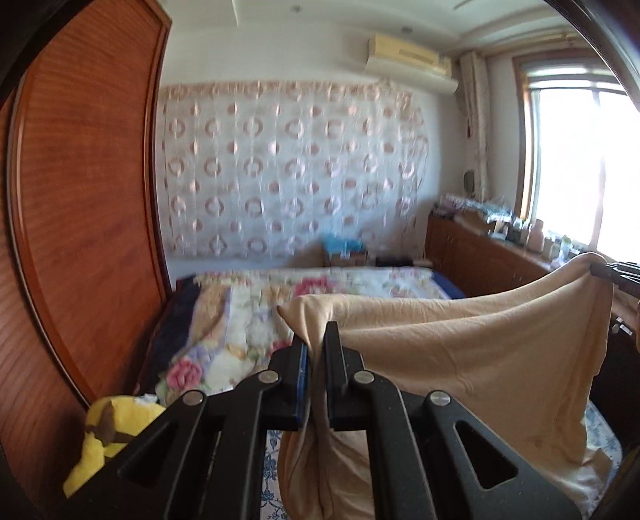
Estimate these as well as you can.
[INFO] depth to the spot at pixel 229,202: 70.3 in
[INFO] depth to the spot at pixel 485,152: 63.4 in
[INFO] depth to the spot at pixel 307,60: 57.4 in
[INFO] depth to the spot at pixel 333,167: 72.4 in
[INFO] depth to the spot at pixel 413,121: 69.2 in
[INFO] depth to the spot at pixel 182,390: 19.7 in
